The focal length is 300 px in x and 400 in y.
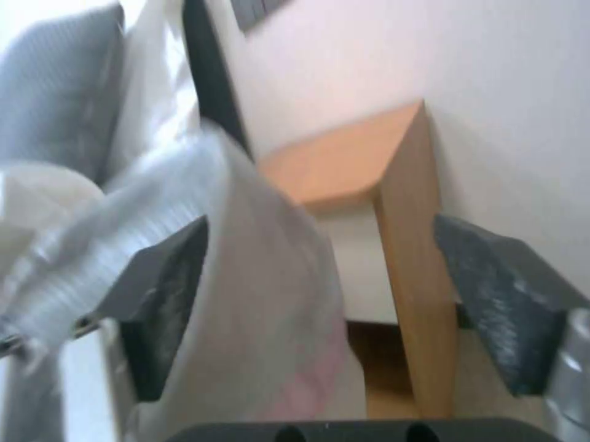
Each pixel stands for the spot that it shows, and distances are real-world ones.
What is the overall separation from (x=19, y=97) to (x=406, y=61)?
30.57 inches

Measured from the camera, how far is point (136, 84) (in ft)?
2.27

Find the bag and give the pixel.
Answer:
(264, 294)

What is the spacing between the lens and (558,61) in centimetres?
47.7

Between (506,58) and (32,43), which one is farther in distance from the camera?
(32,43)

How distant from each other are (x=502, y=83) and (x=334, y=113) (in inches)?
12.82

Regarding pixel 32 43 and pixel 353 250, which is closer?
pixel 353 250

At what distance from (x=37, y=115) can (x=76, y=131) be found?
67 mm

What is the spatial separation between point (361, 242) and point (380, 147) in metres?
0.13

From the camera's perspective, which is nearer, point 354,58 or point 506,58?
point 506,58

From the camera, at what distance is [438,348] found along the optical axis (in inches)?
22.03

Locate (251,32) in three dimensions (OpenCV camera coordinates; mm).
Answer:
(-106, -343, 719)

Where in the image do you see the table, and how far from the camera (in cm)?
(344, 159), 49.0 cm

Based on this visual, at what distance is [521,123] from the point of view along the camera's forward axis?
0.53m

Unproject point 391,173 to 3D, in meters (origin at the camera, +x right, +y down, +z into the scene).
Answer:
(0.130, -0.049, 0.403)

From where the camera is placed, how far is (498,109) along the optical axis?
542 mm

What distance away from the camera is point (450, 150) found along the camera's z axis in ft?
2.01

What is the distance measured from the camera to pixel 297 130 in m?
0.76

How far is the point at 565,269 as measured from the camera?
1.984 ft
